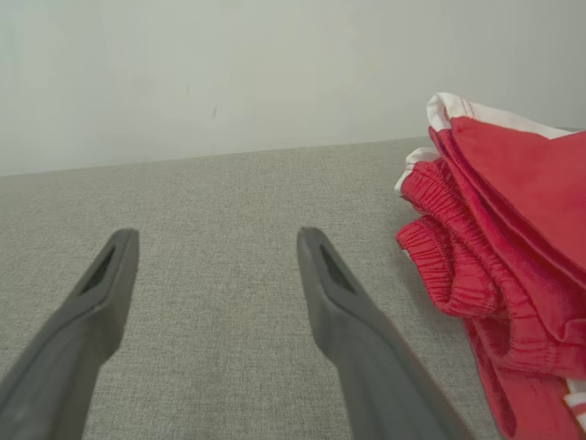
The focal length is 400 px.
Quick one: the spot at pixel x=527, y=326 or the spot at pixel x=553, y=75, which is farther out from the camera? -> the spot at pixel x=553, y=75
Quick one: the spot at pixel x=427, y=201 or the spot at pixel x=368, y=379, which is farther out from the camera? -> the spot at pixel x=427, y=201
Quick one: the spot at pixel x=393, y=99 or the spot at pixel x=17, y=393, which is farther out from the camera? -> the spot at pixel x=393, y=99
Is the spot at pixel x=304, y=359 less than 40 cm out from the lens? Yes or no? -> yes
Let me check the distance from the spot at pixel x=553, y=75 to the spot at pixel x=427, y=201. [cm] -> 43.9 cm
